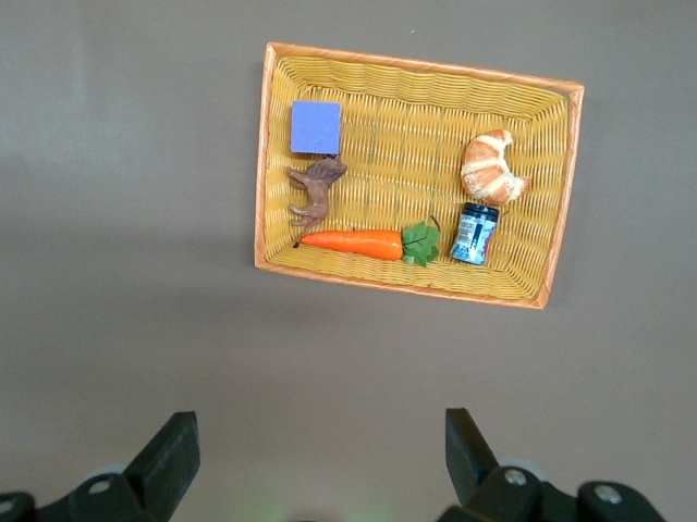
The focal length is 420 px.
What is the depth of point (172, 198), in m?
0.611
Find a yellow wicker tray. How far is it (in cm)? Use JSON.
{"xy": [412, 113], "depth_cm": 57.6}
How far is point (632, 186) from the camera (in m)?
0.586
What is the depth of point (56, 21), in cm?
57.6
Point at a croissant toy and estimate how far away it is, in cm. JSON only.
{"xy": [490, 182], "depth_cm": 54.4}
